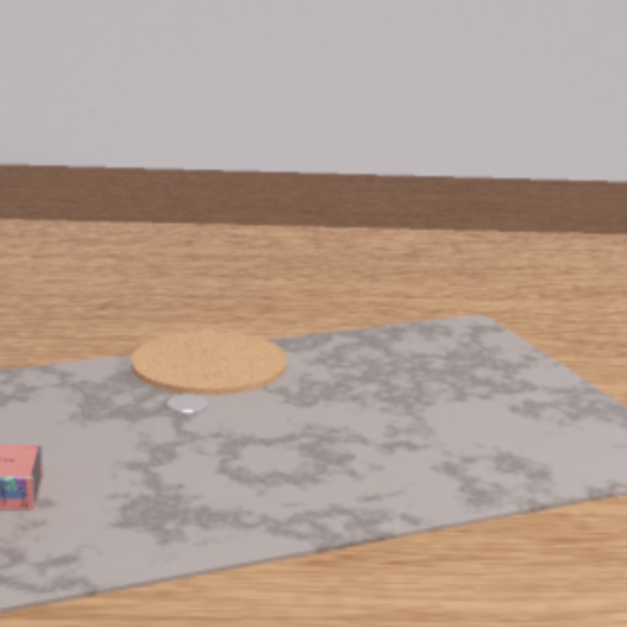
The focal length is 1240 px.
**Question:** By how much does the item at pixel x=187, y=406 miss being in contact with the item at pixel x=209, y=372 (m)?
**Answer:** 0.004 m

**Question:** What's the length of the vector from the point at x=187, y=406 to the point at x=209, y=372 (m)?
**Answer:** 0.044 m

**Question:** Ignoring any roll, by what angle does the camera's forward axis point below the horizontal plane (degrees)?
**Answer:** 20°

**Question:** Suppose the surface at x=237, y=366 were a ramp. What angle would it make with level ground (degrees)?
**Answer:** 0°

